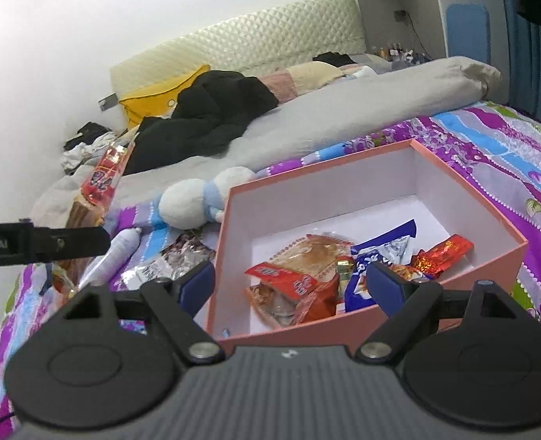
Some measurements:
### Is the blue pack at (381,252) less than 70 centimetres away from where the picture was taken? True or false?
True

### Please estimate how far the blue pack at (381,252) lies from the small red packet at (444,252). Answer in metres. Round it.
0.10 metres

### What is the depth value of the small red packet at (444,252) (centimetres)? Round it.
36 centimetres

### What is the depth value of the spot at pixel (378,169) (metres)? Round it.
0.49 metres

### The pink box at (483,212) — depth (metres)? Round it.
0.29 metres

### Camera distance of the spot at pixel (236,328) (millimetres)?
350 millimetres

